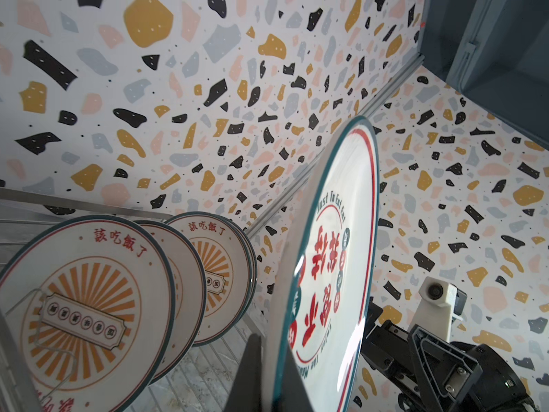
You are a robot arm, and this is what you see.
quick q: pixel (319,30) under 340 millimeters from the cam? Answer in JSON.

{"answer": false}

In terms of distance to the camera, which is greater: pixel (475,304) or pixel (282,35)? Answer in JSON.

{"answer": "pixel (475,304)"}

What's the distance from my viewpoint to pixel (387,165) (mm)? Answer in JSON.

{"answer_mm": 821}

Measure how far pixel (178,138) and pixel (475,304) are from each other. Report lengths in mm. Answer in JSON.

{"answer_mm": 867}

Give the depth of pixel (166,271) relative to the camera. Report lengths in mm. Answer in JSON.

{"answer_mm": 223}

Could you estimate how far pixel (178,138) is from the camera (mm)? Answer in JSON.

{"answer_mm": 471}

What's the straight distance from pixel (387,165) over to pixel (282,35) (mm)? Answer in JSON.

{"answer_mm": 540}

